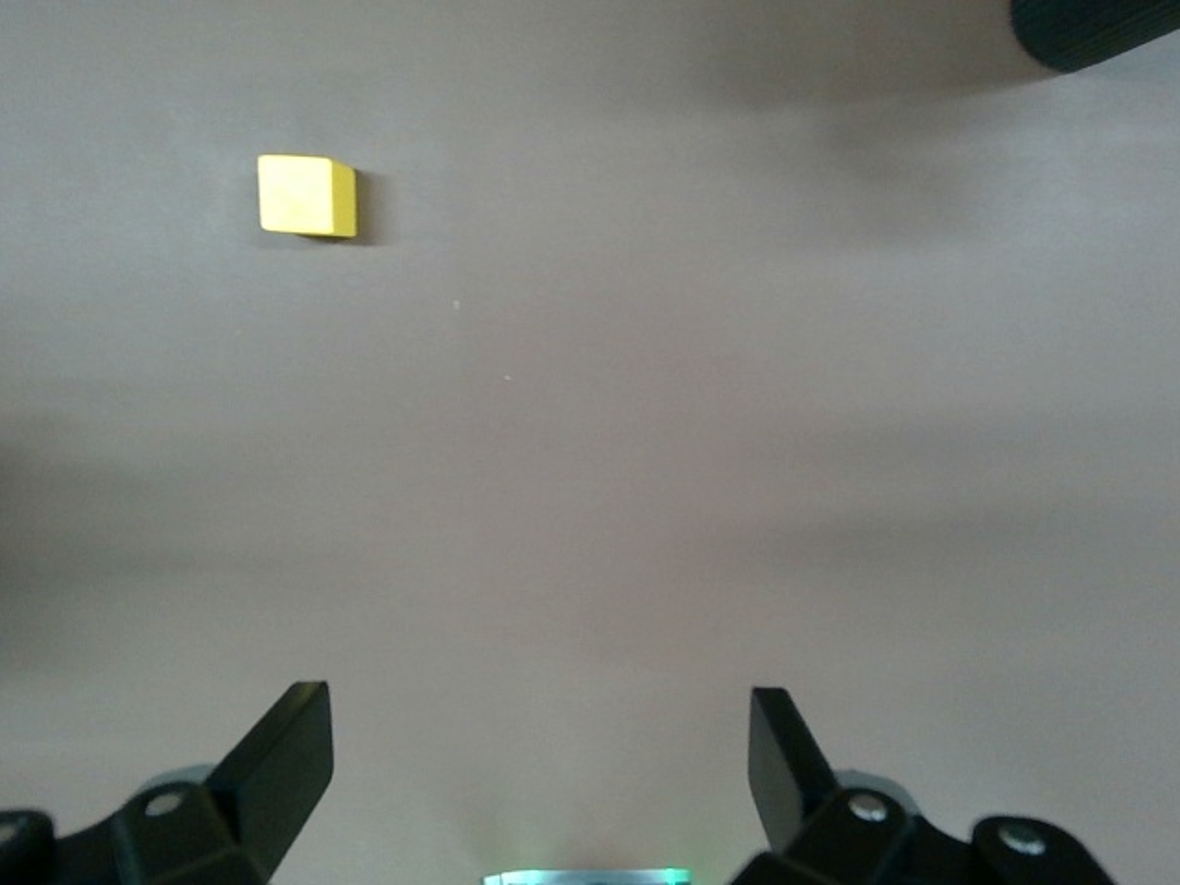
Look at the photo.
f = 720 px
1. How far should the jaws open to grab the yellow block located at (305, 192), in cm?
6.3 centimeters
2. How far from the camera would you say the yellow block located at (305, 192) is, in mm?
479 millimeters
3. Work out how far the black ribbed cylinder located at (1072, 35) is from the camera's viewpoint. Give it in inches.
17.7 inches
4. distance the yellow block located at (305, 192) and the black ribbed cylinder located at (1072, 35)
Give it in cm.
50.7 centimeters
